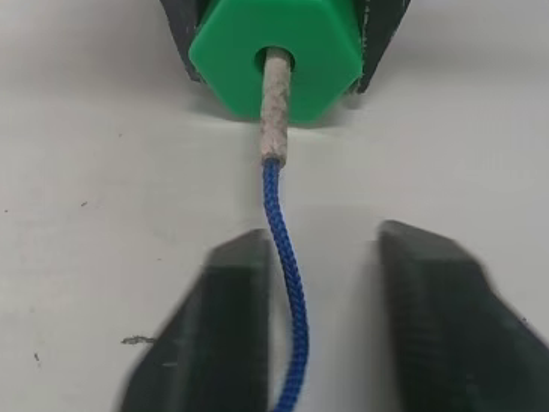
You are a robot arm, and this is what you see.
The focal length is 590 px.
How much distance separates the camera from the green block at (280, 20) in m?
That's 0.099 m.

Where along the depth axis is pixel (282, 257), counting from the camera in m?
Pixel (282, 257) sits about 0.095 m away.

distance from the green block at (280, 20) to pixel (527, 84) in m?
The distance is about 0.063 m.

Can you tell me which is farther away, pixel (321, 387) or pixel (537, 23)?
Probably pixel (537, 23).

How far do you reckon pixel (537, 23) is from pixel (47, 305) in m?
About 0.127 m apart.

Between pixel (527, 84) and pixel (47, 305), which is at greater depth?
Pixel (527, 84) sits farther back.

